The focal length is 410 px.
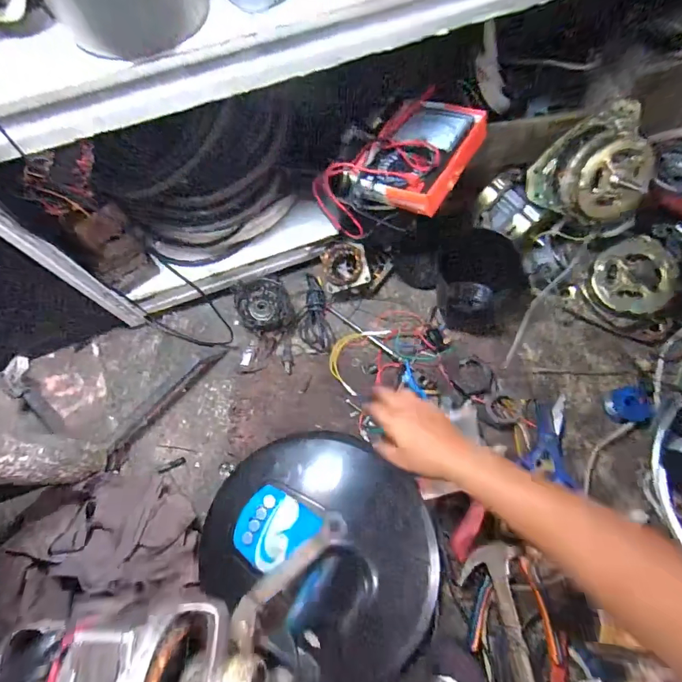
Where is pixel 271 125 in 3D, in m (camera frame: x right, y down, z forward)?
(-0.090, -0.279, 0.529)

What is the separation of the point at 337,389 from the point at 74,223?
1.450ft

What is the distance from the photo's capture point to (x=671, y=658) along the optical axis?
0.25 meters

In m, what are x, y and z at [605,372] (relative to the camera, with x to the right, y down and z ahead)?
(0.437, 0.052, 0.676)

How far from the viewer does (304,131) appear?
0.56m

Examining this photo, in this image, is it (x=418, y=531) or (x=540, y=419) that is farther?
(x=540, y=419)

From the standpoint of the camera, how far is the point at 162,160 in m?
0.52

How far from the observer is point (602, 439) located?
61.5 centimetres

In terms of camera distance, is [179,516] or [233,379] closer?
[179,516]

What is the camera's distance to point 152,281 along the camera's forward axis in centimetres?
65.3

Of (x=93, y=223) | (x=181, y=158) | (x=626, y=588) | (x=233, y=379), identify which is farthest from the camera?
(x=233, y=379)

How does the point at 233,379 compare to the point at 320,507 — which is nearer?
the point at 320,507

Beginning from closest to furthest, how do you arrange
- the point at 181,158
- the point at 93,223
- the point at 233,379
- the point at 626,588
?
the point at 626,588 < the point at 181,158 < the point at 93,223 < the point at 233,379

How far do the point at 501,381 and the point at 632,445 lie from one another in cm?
21.1

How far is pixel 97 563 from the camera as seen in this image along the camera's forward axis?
0.51 metres

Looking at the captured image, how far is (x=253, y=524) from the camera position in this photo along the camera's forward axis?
562 millimetres

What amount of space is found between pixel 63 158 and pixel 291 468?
50.0 cm

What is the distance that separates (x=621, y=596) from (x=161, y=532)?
1.665 ft

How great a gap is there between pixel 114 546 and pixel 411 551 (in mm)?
385

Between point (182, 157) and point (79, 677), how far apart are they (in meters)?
0.52

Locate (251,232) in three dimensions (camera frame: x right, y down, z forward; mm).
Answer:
(-141, -172, 645)

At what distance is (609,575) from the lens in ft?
0.94

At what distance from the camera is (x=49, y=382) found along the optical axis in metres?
0.69
